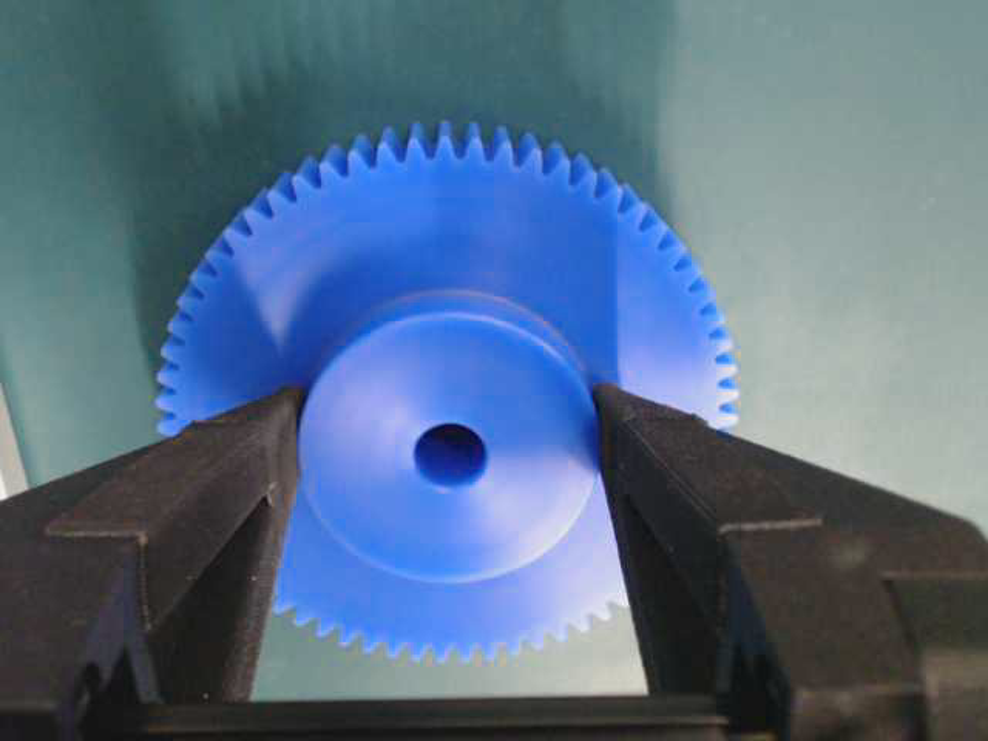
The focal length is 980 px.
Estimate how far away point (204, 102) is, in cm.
16.5
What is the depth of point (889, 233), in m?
0.175
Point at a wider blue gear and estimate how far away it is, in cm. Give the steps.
Pixel: (448, 284)
Endpoints: (300, 489), (679, 242)
Span in pixels = √((679 - 300)² + (489 - 242)²) = 452 px
True span ≈ 7.3 cm
Distance from the camera = focal length · true span / span in pixels = 980 · 7.3 / 452 = 15.8 cm
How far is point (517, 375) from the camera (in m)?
0.154
